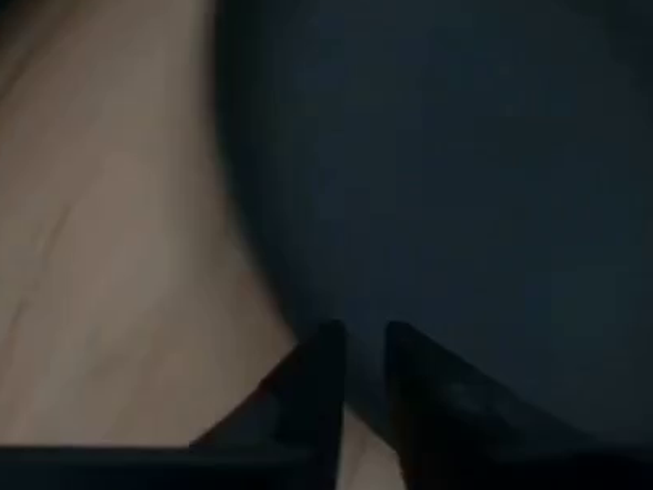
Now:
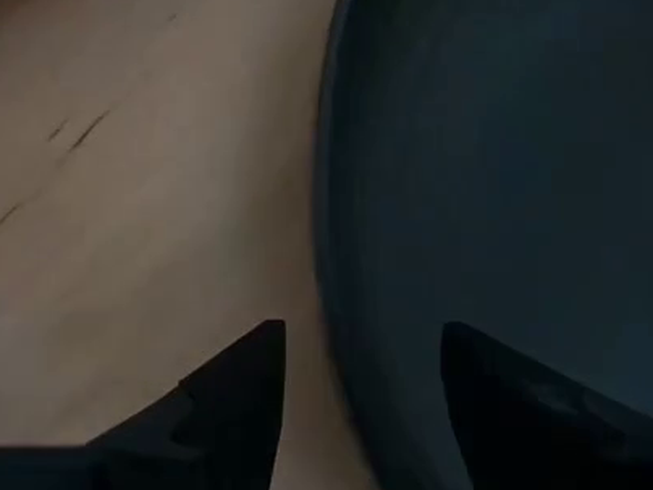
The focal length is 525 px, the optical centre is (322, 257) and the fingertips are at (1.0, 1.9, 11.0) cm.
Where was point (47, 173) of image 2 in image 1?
[37, 269]
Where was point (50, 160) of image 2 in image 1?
[36, 259]
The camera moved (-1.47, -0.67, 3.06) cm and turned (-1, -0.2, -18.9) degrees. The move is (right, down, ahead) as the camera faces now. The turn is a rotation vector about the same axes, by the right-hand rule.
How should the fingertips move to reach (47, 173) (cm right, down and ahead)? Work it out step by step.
In image 1: (37, 269)
Lens distortion: small
Corrected for the turn = (37, 269) rotated by (1, 0.2, 18.9) degrees = (52, 167)
Shift in y = 167 - 173 = -6 px, too small to triangulate
Depth ≈ 11.0 cm
Right of the camera = (x - centre x) × depth / focal length = (47 - 322) × 11.0 / 525 = -5.8 cm
Down from the camera = (y - centre y) × depth / focal length = (173 - 257) × 11.0 / 525 = -1.8 cm
From the fingertips = (right, down, depth) - fingertips = (-5.8, -1.8, 11.0) - (1.0, 1.9, 11.0) = (-6.8, -3.7, 0.0) cm
Between the fingers? no
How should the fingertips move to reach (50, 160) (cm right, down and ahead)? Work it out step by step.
In image 1: (36, 259)
Lens distortion: small
Corrected for the turn = (36, 259) rotated by (1, 0.2, 18.9) degrees = (54, 158)
Shift in x = 54 - 50 = 4 px, too small to triangulate
Depth ≈ 11.0 cm
Right of the camera = (x - centre x) × depth / focal length = (50 - 322) × 11.0 / 525 = -5.7 cm
Down from the camera = (y - centre y) × depth / focal length = (160 - 257) × 11.0 / 525 = -2.0 cm
From the fingertips = (right, down, depth) - fingertips = (-5.7, -2.0, 11.0) - (1.0, 1.9, 11.0) = (-6.7, -3.9, 0.0) cm
Between the fingers? no
